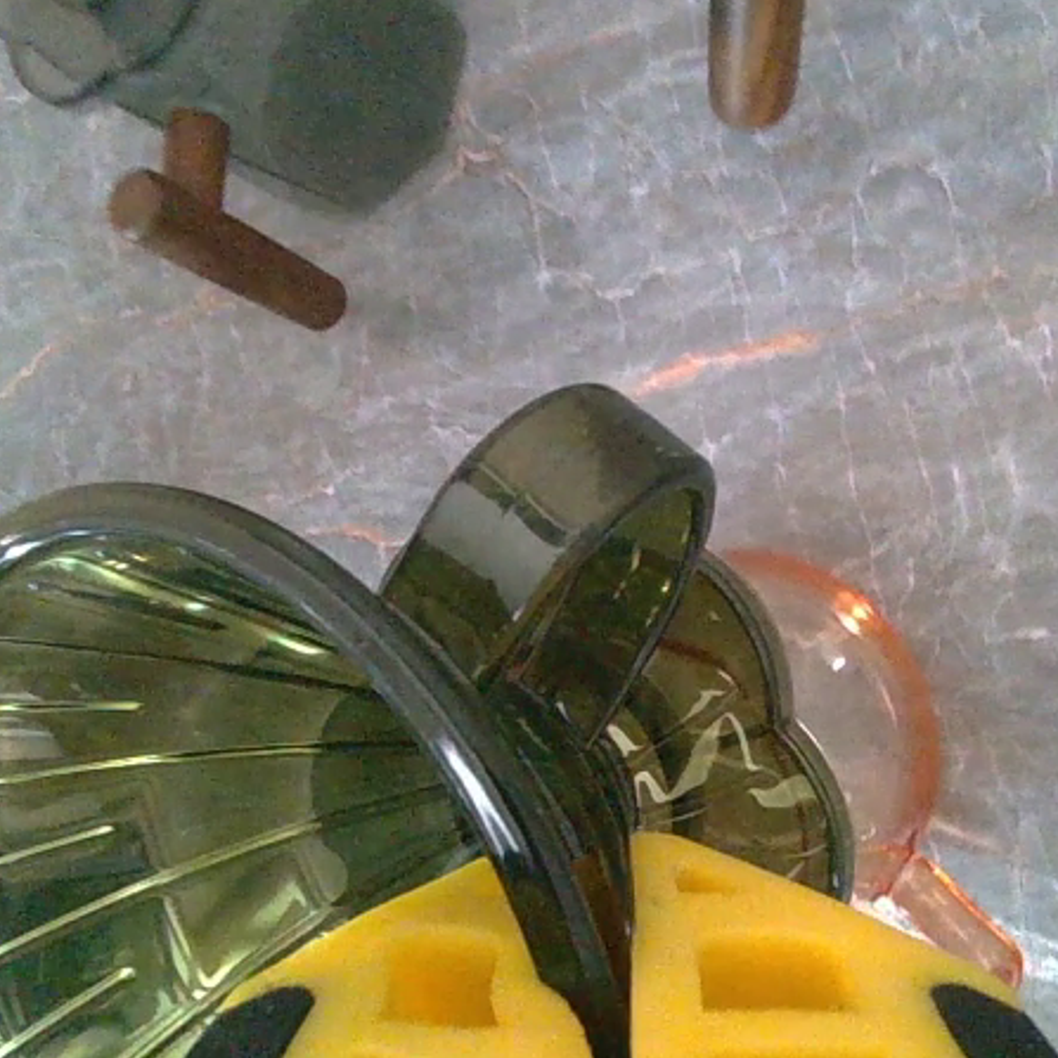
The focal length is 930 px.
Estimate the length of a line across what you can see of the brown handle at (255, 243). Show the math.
True span ≈ 6.9 cm
Endpoints: (167, 173), (343, 314)
Span in the image = √((343 - 167)² + (314 - 173)²) = 226 px
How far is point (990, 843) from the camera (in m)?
0.235
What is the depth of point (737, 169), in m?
0.266
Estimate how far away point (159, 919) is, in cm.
11.5
